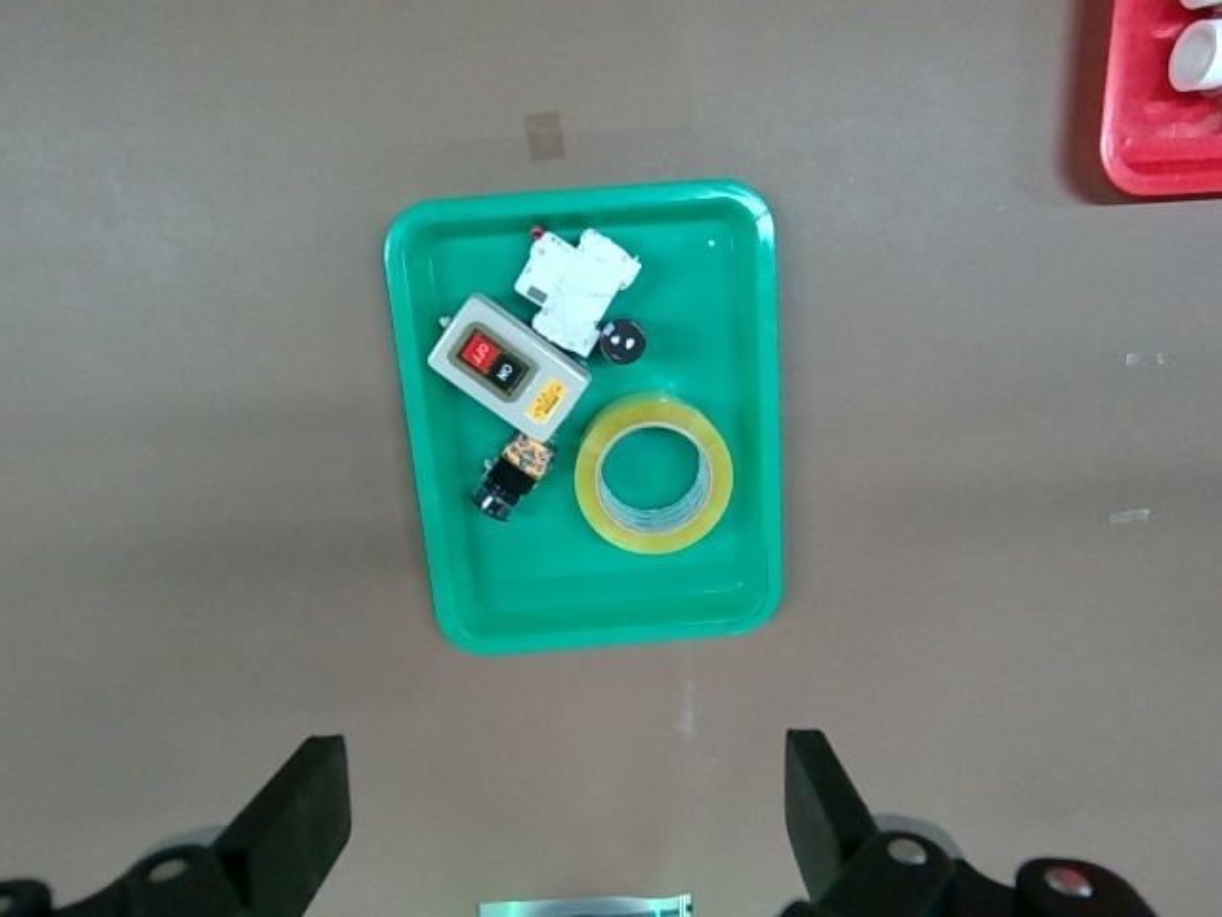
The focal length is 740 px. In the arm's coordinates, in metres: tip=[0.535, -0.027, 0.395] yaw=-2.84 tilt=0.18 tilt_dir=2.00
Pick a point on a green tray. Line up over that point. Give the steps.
Green tray: at (573, 591)
Where the gripper would land: (589, 407)
Error right in the picture ≈ -0.016 m
Error up in the picture ≈ -0.147 m
Picture right, in the arm's axes = (cos(yaw), sin(yaw)) = (cos(-2.84), sin(-2.84)) = (-0.955, -0.297)
Picture up, in the arm's axes = (-sin(yaw), cos(yaw)) = (0.297, -0.955)
Move = error right × picture right + error up × picture up = -0.016 × (-0.955, -0.297) + (-0.147) × (0.297, -0.955) = (-0.028, 0.145) m
New position = tip + move = (0.535, -0.027) + (-0.028, 0.145) = (0.507, 0.118) m
Distance to move = √((-0.028)² + 0.145²) = 0.148 m
Already lined up (within 0.02 m)? 0.148 ≥ 0.02, so no
